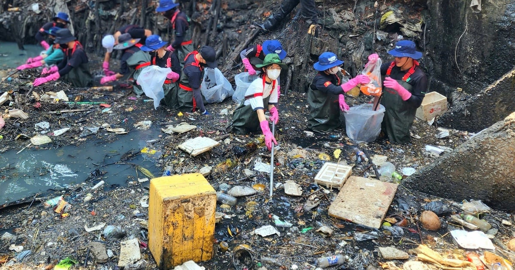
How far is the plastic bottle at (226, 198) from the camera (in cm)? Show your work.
Opposite edges: (216, 195), (236, 204)
Actual size ≈ 23.1 cm
Size in pixels = √((236 - 216)² + (204 - 195)²) = 22 px
Focal length ≈ 370 px
Depth = focal length × actual size / size in pixels = 370 × 23.1 / 22 = 388.5 cm
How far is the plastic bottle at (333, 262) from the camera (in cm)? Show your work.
Opposite edges: (317, 264), (346, 258)
Actual size ≈ 25.2 cm
Size in pixels = √((346 - 317)² + (264 - 258)²) = 30 px
Depth = focal length × actual size / size in pixels = 370 × 25.2 / 30 = 310.8 cm
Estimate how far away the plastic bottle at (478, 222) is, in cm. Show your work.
Opposite edges: (463, 214), (490, 229)
Actual size ≈ 29.8 cm
Size in pixels = √((490 - 463)² + (229 - 214)²) = 31 px
Depth = focal length × actual size / size in pixels = 370 × 29.8 / 31 = 355.7 cm
